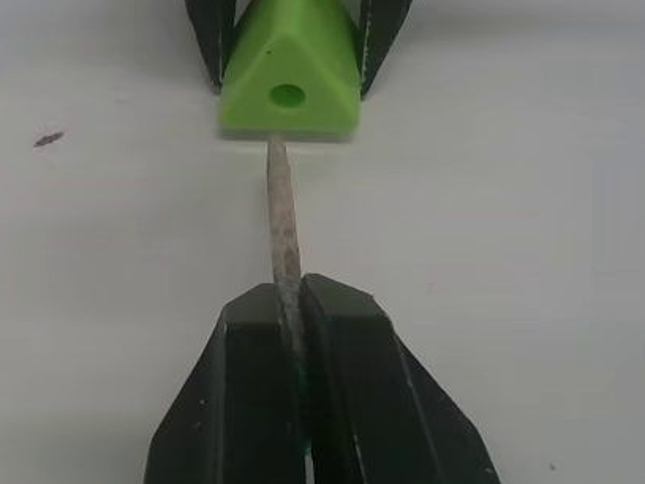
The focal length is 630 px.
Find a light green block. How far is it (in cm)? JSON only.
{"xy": [293, 79], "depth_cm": 12.9}
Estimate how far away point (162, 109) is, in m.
0.149
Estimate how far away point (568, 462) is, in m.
0.108
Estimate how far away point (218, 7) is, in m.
0.134
